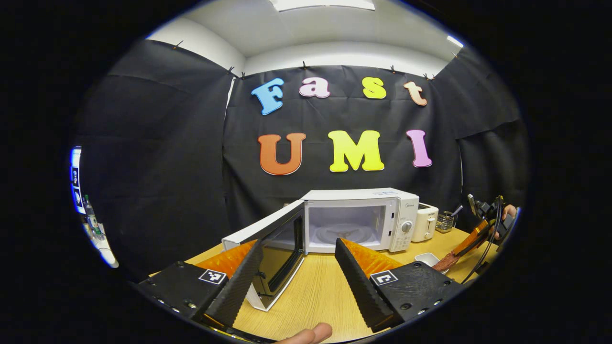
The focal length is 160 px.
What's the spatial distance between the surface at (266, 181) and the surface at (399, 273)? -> From the surface at (266, 181) to the surface at (399, 273) it is 891mm.
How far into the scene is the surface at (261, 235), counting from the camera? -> The distance between the lens and the surface at (261, 235) is 209mm.
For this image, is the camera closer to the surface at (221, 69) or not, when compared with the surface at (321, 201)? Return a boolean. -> false
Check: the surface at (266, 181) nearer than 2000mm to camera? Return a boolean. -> true
